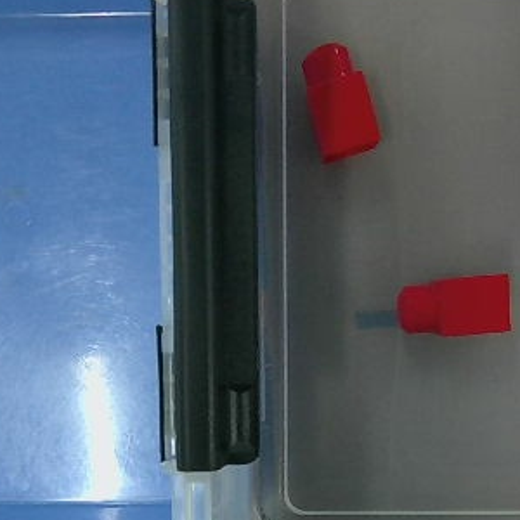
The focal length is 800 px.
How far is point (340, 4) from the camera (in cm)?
45.3
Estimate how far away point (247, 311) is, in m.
0.306
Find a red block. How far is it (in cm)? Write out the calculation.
Pixel: (465, 305)
Endpoints: (397, 312), (509, 302)
Span in pixels = sqrt((509 - 397)^2 + (312 - 302)^2) = 112 px
Physical span ≈ 6.0 cm
Distance from the camera = focal length * physical span / span in pixels = 800 * 6.0 / 112 = 42.9 cm
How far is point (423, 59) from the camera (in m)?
0.455
